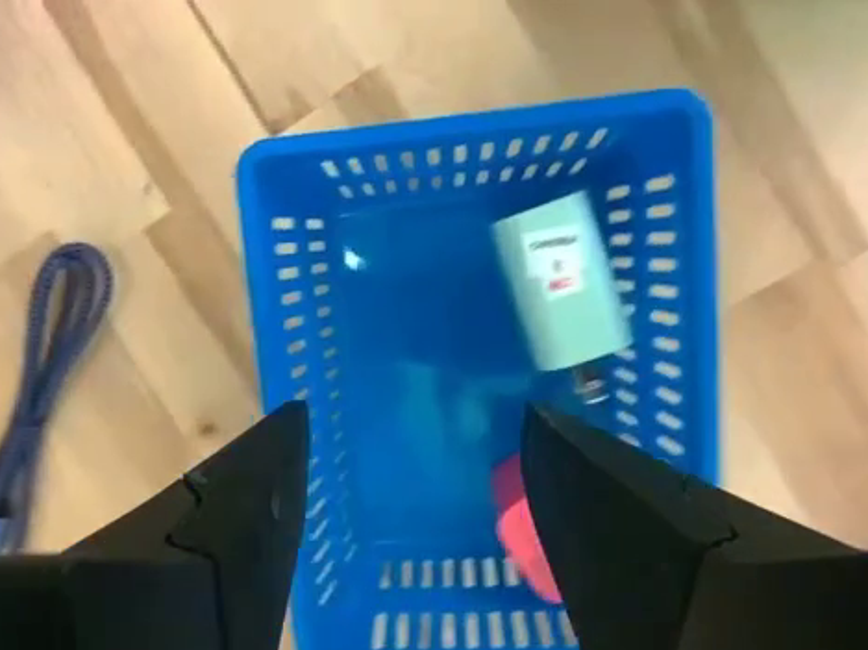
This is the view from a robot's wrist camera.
the blue basket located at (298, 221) L/R of the fingertips	Left
wrist-cam gripper alignment to the whitish plug block	4.0 centimeters right, then 1.3 centimeters up
end effector approach offset of the whitish plug block	5.6 centimeters
tool tip to the blue basket along axis	8.0 centimeters
